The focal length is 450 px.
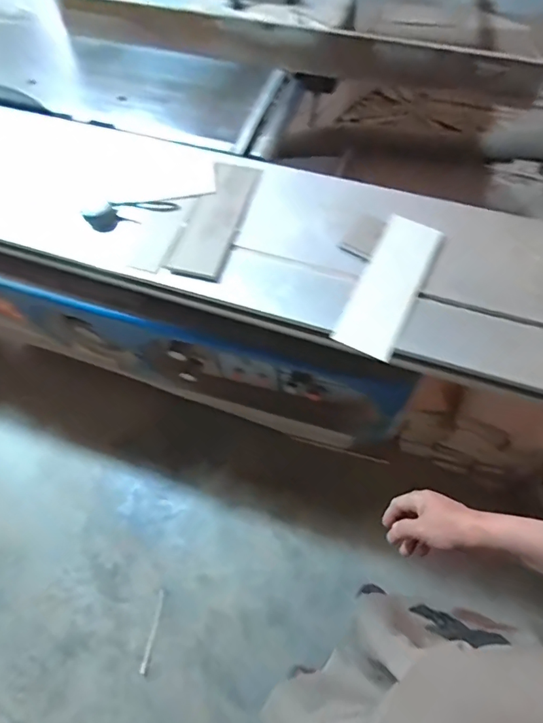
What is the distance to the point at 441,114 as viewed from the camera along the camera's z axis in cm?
215.1

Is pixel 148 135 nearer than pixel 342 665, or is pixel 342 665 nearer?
pixel 342 665

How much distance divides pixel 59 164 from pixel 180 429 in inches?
35.64

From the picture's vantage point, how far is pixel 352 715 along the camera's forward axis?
1.909ft

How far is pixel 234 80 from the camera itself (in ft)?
3.750

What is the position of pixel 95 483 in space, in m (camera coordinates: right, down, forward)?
(-0.611, 0.424, 1.567)

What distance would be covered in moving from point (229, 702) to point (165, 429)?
830 mm

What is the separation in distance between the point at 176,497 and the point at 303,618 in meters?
0.547

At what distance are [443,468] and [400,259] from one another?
0.959 metres

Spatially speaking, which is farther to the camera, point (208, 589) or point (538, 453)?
point (208, 589)

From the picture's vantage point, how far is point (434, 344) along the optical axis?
0.754 metres

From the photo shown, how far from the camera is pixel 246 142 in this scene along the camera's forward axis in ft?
3.337

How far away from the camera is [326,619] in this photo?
132.8cm

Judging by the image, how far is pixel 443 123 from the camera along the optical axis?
2.195 meters

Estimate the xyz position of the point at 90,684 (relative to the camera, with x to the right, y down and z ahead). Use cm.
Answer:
(-50.8, 90.7, 126.7)

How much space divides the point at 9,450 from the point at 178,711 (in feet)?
3.280

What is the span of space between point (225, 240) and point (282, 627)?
1.130 meters

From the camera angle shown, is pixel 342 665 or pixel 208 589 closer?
pixel 342 665

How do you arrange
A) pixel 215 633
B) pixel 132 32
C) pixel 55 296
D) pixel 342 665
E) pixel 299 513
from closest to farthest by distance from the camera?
pixel 342 665 → pixel 55 296 → pixel 132 32 → pixel 215 633 → pixel 299 513

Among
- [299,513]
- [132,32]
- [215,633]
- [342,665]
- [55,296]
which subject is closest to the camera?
[342,665]

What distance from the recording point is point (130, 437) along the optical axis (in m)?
1.591

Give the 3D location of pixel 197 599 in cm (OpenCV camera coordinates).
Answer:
(-22.5, 72.2, 136.6)

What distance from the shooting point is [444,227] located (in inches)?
33.31
